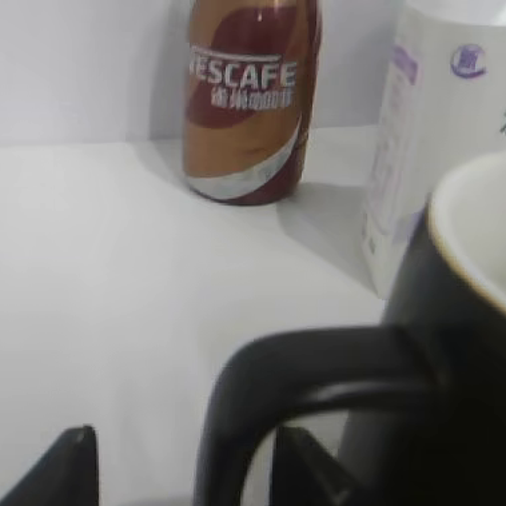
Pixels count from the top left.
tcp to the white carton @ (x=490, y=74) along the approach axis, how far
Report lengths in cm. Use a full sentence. Along where the gripper points, the separation between its tips and the white carton @ (x=490, y=74) is 10.0 cm.
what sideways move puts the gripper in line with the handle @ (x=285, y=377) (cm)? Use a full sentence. With respect to the gripper tips, the lateral displacement of the handle @ (x=285, y=377) is 1.5 cm to the right.
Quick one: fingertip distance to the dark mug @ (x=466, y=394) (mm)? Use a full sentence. Measured from the fingertips, the dark mug @ (x=466, y=394) is 53 mm away.
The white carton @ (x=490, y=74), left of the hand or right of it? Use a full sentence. With the gripper as reference, the white carton @ (x=490, y=74) sits to the right.
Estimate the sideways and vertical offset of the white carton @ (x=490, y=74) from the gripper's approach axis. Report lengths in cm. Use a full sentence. To line the gripper up with the white carton @ (x=490, y=74) in its own frame, it should move 9.0 cm to the right and 6.5 cm up.
